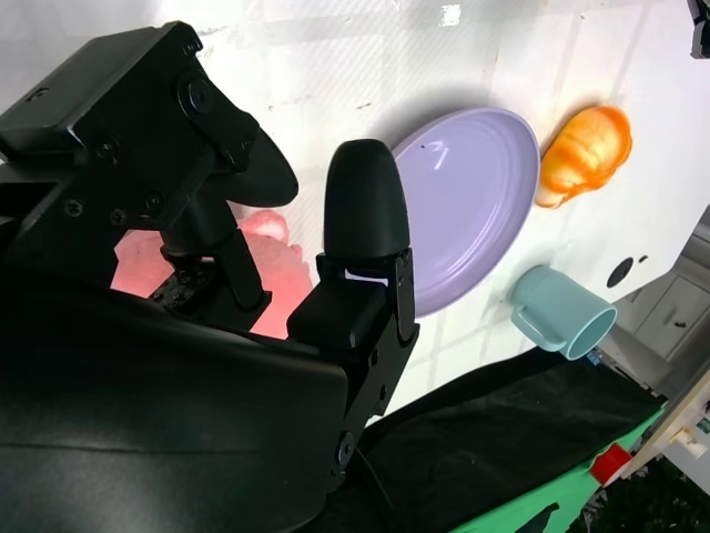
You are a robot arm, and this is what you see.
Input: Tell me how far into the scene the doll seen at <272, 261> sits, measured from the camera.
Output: 8.4 inches.
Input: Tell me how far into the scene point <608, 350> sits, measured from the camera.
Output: 84.1 inches.
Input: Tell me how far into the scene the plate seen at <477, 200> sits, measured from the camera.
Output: 15.5 inches.
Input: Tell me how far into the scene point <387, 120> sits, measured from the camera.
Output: 12.0 inches.
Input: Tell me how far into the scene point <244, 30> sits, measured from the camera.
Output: 9.0 inches.
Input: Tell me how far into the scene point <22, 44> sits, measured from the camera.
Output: 7.3 inches.
